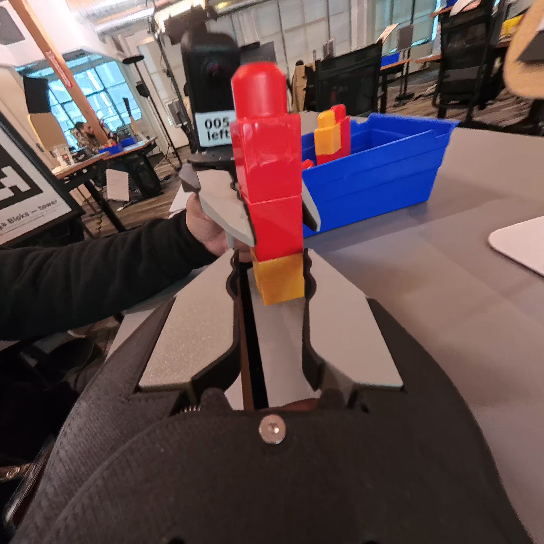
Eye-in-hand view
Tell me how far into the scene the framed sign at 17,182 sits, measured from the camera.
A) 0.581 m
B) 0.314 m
A
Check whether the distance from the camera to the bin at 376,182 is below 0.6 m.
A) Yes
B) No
A
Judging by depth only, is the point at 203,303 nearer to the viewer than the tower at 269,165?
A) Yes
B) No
A
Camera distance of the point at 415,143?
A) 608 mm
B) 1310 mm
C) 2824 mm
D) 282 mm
D
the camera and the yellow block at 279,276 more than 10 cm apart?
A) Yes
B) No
A
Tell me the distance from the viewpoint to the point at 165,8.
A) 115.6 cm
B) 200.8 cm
A
